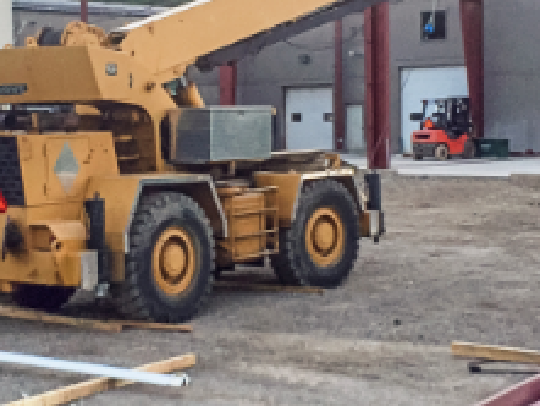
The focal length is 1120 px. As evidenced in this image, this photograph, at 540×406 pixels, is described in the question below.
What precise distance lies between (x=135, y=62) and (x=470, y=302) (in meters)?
3.92

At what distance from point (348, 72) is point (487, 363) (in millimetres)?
31476

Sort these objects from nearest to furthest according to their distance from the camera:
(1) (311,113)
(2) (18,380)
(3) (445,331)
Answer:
(2) (18,380) → (3) (445,331) → (1) (311,113)

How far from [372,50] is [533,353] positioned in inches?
734

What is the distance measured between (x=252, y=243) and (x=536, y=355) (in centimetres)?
355

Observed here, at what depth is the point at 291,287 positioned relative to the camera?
1166 centimetres

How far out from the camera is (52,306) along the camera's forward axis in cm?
1079

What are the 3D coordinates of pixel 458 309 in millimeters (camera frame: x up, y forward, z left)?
(-967, 10516, -1727)

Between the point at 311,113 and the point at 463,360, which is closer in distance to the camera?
the point at 463,360

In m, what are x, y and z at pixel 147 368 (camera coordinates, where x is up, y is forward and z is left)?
(-1.15, 7.96, 0.86)

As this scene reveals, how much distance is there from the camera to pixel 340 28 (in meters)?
38.2

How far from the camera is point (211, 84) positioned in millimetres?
38545

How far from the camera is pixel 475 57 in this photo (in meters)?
35.9

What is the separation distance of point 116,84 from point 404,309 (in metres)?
3.38

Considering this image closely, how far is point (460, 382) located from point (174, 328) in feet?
9.40

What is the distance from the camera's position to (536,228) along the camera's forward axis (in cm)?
1724

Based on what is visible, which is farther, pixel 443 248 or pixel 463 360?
pixel 443 248

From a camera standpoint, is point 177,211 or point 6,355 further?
point 177,211

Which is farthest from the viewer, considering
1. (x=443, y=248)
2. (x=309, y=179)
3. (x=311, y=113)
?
(x=311, y=113)

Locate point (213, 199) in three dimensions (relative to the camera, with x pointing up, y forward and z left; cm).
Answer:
(4, 1046, 53)

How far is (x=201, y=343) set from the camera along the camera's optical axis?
922 centimetres

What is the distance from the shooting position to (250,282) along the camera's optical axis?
39.7ft

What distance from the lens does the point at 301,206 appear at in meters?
11.5
